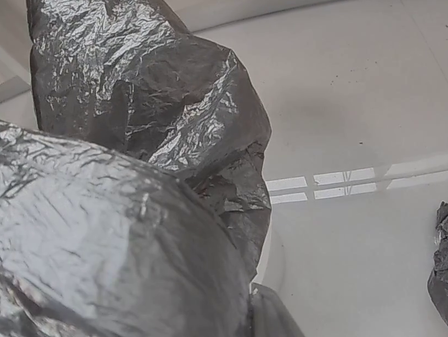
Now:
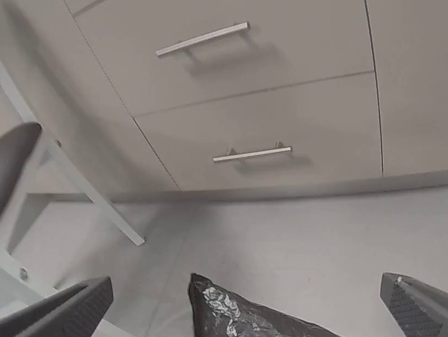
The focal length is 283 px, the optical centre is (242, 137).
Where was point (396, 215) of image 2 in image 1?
[278, 29]
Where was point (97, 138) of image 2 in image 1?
[4, 9]
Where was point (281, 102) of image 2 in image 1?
out of view
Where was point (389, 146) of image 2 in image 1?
out of view
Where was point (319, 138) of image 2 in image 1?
out of view
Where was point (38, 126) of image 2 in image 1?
out of view
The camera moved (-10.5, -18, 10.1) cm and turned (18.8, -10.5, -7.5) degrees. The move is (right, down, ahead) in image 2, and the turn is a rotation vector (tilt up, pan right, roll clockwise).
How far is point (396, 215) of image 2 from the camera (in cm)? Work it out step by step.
Match in image 1: (278, 29)
Lens distortion: too large to triangulate
Estimated depth ≈ 54.0 cm
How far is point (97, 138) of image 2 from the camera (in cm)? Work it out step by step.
Match in image 1: (4, 9)
Lens distortion: too large to triangulate
Estimated depth ≈ 62.1 cm
